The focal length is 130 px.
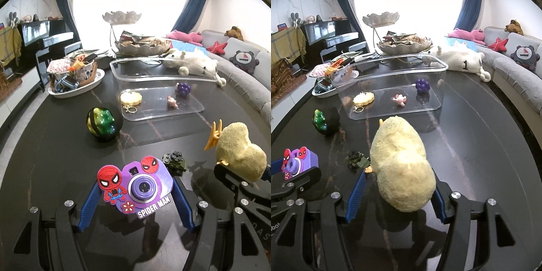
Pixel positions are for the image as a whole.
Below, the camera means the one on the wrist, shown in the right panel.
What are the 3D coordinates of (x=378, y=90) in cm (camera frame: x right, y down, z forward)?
(-5.0, -8.3, 22.3)

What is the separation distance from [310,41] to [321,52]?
276 mm

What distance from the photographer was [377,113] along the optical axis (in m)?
0.265

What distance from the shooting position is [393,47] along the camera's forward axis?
18.04 inches

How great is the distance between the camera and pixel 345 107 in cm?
24.6

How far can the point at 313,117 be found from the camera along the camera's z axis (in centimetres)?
20.6

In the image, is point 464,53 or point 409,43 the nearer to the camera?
point 464,53

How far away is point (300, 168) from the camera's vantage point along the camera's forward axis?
0.351ft

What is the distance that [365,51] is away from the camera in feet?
7.054

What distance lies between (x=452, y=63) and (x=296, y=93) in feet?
4.795

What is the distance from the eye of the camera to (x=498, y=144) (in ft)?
0.647

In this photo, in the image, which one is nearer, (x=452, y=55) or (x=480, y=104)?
(x=480, y=104)

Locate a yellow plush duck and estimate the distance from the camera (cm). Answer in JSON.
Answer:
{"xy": [401, 162], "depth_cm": 8.3}

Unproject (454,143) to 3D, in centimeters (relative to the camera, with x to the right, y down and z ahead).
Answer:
(8.3, 1.3, 20.9)

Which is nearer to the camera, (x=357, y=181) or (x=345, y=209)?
(x=345, y=209)

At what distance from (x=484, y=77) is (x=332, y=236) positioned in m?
0.536

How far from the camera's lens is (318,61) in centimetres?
122.7

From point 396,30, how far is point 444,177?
2790mm
